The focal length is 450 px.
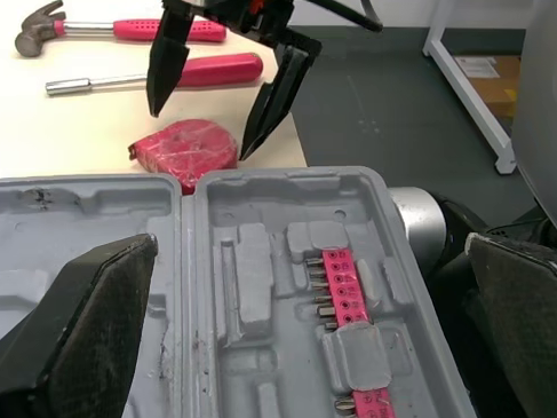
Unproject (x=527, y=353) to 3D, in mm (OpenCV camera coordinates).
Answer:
(44, 25, 78)

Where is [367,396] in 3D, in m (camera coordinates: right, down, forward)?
(0.040, 0.085, 0.202)

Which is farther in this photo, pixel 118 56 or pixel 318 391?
pixel 118 56

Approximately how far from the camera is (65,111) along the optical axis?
0.35 metres

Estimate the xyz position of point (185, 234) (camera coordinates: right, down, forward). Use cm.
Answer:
(-5.1, 1.4, 25.0)

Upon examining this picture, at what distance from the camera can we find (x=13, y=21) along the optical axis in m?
0.43

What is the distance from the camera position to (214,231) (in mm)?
261

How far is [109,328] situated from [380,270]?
7.94 inches

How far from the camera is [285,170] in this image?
0.28 m

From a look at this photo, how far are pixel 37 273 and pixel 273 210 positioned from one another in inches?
5.39

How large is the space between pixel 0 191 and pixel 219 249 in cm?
13.6

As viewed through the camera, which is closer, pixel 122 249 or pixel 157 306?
pixel 122 249

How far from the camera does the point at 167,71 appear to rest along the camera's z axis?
0.978 feet

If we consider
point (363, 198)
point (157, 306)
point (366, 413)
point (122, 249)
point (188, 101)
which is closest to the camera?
point (122, 249)

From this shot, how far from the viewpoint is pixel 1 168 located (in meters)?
0.30

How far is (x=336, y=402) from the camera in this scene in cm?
20.5

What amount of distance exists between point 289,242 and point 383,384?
0.294 ft

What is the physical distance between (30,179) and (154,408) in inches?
6.10

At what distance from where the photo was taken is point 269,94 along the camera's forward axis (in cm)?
27.8

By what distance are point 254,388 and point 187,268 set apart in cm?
6.9

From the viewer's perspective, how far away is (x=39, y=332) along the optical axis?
0.200ft

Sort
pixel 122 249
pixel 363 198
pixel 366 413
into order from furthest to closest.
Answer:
pixel 363 198 → pixel 366 413 → pixel 122 249
